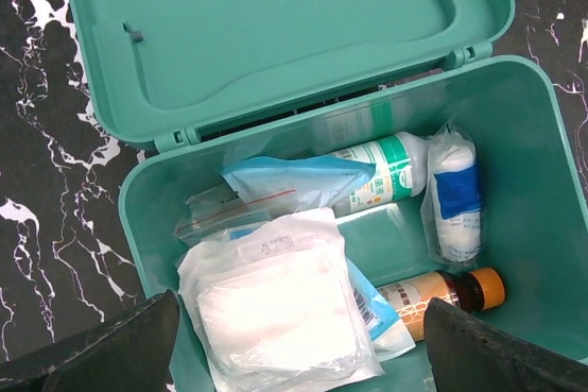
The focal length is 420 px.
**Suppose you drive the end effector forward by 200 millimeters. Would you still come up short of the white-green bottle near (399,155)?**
no

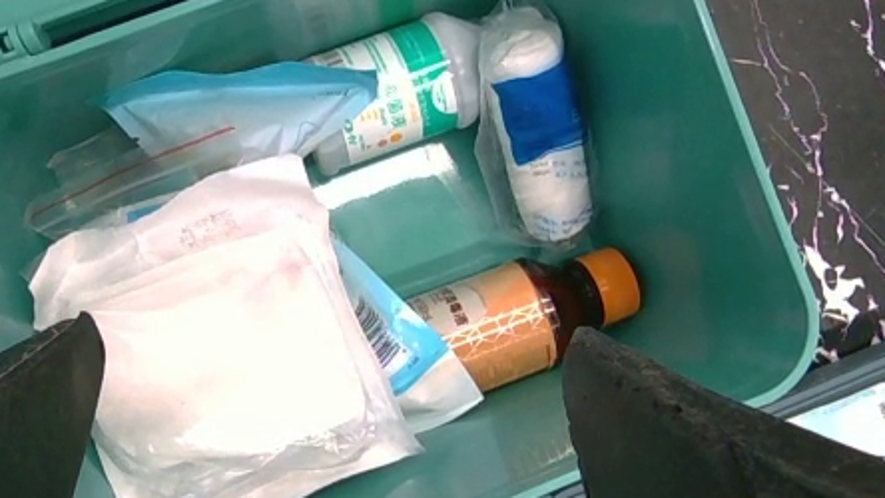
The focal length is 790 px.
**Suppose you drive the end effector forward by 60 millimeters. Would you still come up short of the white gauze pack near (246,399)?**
no

